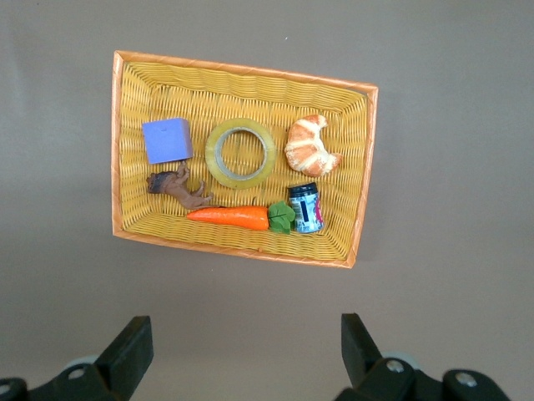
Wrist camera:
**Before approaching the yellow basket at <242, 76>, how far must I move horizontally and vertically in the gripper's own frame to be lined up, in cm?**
Left: 2.5 centimetres / up: 20.5 centimetres

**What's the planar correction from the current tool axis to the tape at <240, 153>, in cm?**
Left: 3.3 centimetres / up: 9.6 centimetres

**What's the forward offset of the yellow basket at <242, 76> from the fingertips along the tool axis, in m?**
0.331 metres

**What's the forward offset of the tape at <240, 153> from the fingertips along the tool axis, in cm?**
39.4 centimetres

